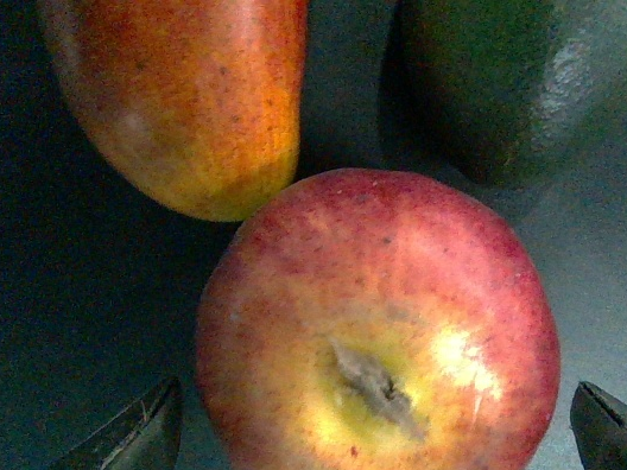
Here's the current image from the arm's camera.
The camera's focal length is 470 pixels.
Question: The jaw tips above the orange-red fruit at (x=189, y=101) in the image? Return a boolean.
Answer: False.

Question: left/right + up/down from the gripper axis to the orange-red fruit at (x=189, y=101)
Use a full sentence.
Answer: To center the orange-red fruit at (x=189, y=101) on the tool axis, the gripper moves 3.9 centimeters left and 5.5 centimeters up.

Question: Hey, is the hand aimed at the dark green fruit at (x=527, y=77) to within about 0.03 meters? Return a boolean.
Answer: false

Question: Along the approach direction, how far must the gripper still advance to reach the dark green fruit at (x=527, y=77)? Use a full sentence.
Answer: The approach-axis offset between the TCP and the dark green fruit at (x=527, y=77) is 3.3 centimeters.

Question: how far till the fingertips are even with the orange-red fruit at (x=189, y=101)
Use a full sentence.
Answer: In the pointing direction, the distance still to close between the jaws and the orange-red fruit at (x=189, y=101) is 2.9 centimeters.

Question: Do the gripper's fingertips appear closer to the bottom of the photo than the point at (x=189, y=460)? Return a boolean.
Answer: False.

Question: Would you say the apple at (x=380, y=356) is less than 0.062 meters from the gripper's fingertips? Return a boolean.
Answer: true

